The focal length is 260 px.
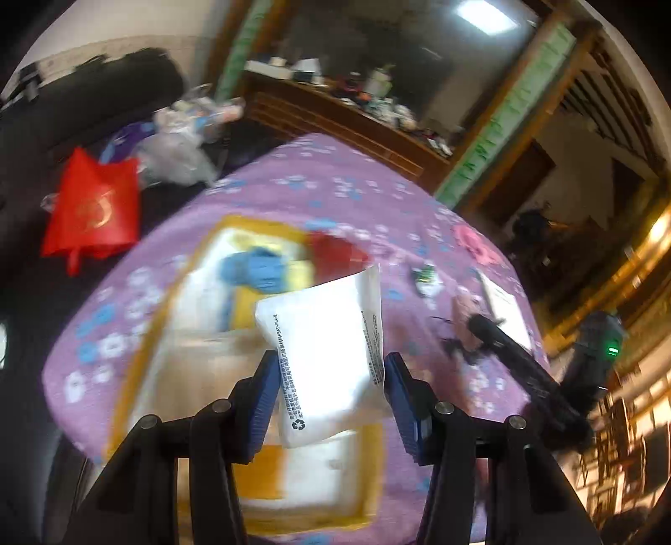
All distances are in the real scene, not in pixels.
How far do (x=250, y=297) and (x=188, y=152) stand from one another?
848 millimetres

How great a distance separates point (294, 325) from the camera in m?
0.13

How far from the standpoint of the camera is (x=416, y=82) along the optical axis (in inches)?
39.29

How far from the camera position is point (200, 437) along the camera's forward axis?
0.06 meters

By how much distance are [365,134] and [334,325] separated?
126.7 centimetres

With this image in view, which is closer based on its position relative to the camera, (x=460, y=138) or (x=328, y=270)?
(x=328, y=270)

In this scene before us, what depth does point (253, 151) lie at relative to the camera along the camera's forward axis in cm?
103.1

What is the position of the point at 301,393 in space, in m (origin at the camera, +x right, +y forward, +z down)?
(-0.014, 0.114, 0.049)

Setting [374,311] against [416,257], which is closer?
[374,311]

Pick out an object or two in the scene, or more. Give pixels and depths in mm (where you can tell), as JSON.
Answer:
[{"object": "red bag", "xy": [92, 210]}, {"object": "white plastic pouch", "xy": [327, 356], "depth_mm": 121}, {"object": "purple flowered cloth", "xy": [357, 197], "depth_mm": 529}, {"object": "yellow-rimmed white box", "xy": [174, 332], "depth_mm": 179}, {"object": "red packet", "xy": [336, 252], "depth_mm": 271}]

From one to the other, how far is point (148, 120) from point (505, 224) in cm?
513.1

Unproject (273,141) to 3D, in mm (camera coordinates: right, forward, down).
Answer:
(-304, 1175, -777)

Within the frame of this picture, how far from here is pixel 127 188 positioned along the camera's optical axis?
0.48m

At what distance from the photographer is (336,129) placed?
111.2cm

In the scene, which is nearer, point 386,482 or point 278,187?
point 386,482

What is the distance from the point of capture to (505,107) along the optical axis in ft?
2.96

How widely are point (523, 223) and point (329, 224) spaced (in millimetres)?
3433

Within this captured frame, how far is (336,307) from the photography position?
131 mm
